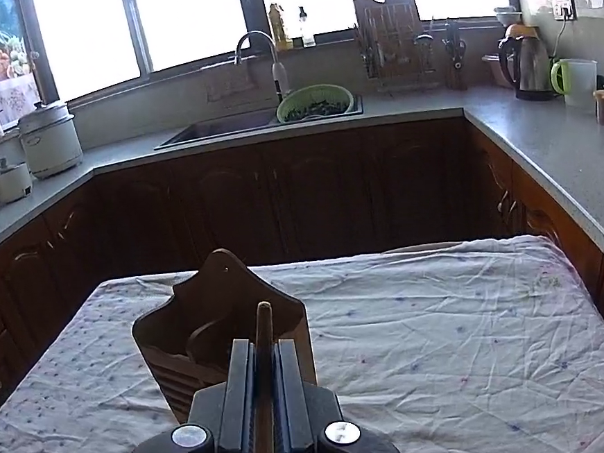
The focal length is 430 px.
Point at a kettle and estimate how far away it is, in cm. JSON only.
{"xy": [524, 60], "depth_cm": 116.6}
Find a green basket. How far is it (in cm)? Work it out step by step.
Pixel: (312, 95)
Edges: (277, 107), (353, 96)
Size in pixels = √((353 - 277)² + (107 - 96)²) = 77 px
Physical size ≈ 31.0 cm
Distance = focal length · physical size / size in pixels = 430 · 31.0 / 77 = 173.1 cm
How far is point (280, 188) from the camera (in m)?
1.533
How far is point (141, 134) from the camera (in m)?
2.161
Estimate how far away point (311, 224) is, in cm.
157.4
